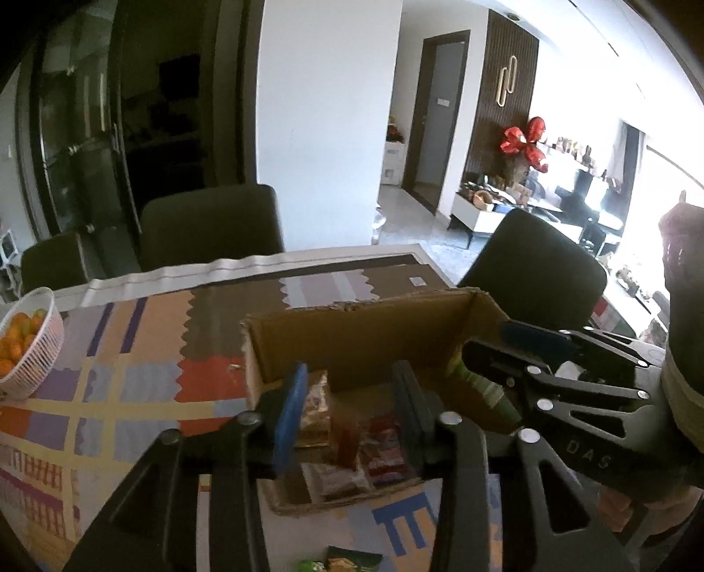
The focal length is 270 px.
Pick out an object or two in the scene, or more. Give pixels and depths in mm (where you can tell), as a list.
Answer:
- green snack packet (348, 561)
- red snack packet (383, 445): 253 mm
- open cardboard box (352, 335): 244 mm

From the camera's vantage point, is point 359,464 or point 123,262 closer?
point 359,464

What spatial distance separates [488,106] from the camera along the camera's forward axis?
164.5 centimetres

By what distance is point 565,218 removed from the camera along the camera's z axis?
95.94 inches

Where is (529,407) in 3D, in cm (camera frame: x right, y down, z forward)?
(7.1, 4.2, 8.3)

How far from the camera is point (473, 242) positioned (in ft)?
7.44

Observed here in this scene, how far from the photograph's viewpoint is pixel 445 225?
2514 millimetres

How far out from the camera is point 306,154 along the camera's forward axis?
3.526 ft

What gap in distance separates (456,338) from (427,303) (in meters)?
0.09

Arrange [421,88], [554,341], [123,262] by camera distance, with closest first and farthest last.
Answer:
[554,341], [123,262], [421,88]

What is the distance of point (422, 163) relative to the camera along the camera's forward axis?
305.3 centimetres

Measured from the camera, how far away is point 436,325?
0.894 feet

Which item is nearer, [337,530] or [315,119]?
[337,530]

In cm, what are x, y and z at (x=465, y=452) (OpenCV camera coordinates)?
(3.1, 4.0, 5.8)

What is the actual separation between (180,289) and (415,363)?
42.4cm

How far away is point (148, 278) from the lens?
448 millimetres

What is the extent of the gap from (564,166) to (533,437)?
11.865 feet

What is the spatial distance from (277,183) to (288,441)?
123.4 centimetres
